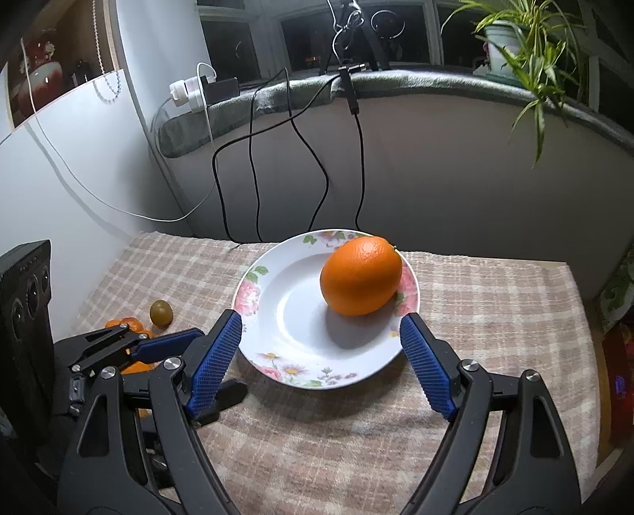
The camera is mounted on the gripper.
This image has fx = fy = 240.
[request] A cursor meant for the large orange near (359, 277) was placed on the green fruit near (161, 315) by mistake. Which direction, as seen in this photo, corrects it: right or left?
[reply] right
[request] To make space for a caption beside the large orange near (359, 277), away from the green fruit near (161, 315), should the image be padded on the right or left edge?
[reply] right
